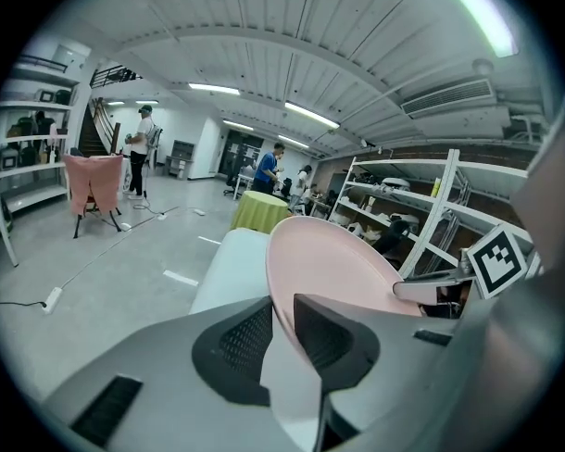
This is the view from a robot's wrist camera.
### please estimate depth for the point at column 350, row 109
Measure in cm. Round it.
It's roughly 222cm from the lens.

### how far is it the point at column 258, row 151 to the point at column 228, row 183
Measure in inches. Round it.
Somewhere around 98in.

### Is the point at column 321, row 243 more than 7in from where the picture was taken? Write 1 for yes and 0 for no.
1

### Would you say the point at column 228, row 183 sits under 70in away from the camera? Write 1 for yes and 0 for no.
0

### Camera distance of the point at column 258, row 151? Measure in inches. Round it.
Maybe 223in.

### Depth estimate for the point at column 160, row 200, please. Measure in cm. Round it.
Close to 225cm.

